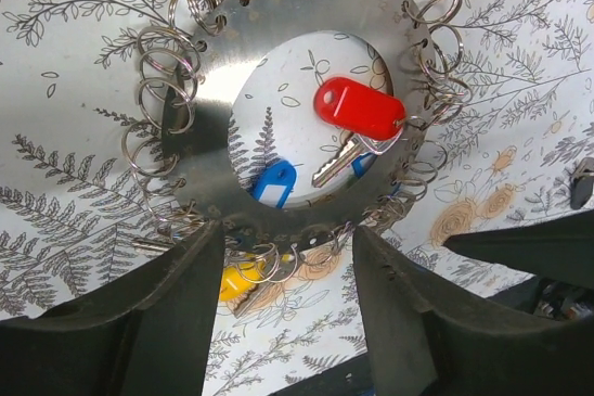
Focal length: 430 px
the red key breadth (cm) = 2.1
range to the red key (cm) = 19.5
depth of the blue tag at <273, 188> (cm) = 20.5
